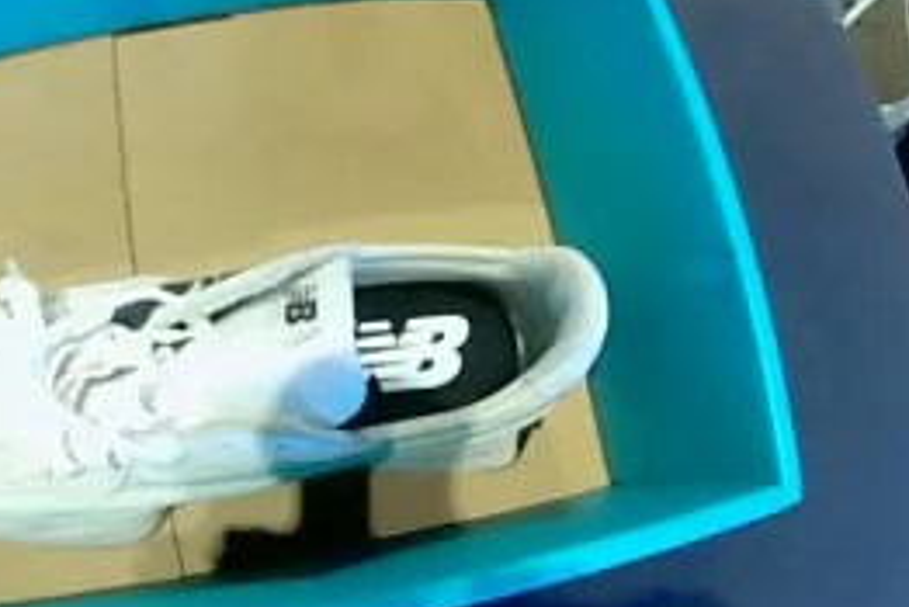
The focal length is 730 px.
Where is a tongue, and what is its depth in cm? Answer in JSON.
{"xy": [279, 358], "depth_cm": 22.3}
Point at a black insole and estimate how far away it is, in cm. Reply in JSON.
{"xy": [438, 348], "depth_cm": 29.2}
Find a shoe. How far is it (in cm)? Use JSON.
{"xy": [64, 417], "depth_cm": 23.6}
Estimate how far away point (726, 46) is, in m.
0.404
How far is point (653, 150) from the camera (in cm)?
26.1
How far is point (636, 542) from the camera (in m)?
0.206
